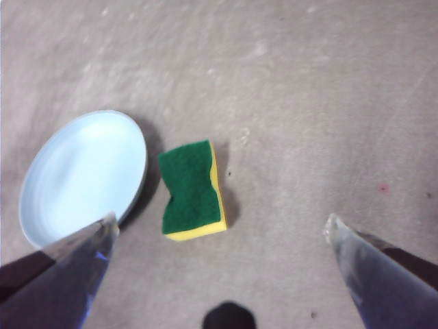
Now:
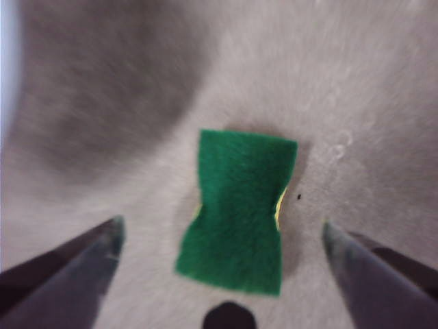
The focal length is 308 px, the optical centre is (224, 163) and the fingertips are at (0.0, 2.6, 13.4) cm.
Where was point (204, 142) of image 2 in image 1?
[161, 161]
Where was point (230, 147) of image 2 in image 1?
[173, 156]
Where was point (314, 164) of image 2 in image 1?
[233, 153]
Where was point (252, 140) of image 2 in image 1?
[184, 148]
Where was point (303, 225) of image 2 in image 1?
[236, 187]
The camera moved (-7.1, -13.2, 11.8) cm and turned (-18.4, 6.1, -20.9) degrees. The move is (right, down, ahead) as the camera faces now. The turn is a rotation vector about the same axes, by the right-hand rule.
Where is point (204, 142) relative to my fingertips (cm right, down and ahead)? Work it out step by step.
Match in image 1: (161, 161)
Lens distortion: small
Without the rotation = (161, 161) rotated by (18.4, -6.1, 20.9) degrees = (145, 27)
Parallax in y = 27 - 142 = -115 px
Pixels from centre = 27 - 163 = -136 px
Depth = (focal length · move down - pixels from centre · move ahead) / parallax = (308 · (-13.2) - (-136) · 11.8) / (-115) = (-4065.6 - (-1604.8)) / (-115) = -2460.8 / (-115) = 21.4 cm
Right of the camera = (x - centre x) · depth / focal length = (204 - 224) · 21.4 / 308 = -1.4 cm
Down from the camera = (y - centre y) · depth / focal length = (142 - 163) · 21.4 / 308 = -1.5 cm
Offset = (right, down, depth) - fingertips = (-1.4, -1.5, 21.4) - (0.0, 2.6, 13.4) = (-1.4, -4.1, 8.0) cm
Would closing now pinch that exact spot? no
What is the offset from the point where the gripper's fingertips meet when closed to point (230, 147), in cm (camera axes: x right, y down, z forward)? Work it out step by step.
Match in image 1: (173, 156)
Lens distortion: small
Without the rotation = (173, 156) rotated by (18.4, -6.1, 20.9) degrees = (160, 27)
Parallax in y = 27 - 147 = -120 px
Pixels from centre = 27 - 163 = -136 px
Depth = (focal length · move down - pixels from centre · move ahead) / parallax = (308 · (-13.2) - (-136) · 11.8) / (-120) = (-4065.6 - (-1604.8)) / (-120) = -2460.8 / (-120) = 20.5 cm
Right of the camera = (x - centre x) · depth / focal length = (230 - 224) · 20.5 / 308 = 0.4 cm
Down from the camera = (y - centre y) · depth / focal length = (147 - 163) · 20.5 / 308 = -1.1 cm
Offset = (right, down, depth) - fingertips = (0.4, -1.1, 20.5) - (0.0, 2.6, 13.4) = (0.4, -3.7, 7.1) cm
Would closing now pinch that exact spot? no
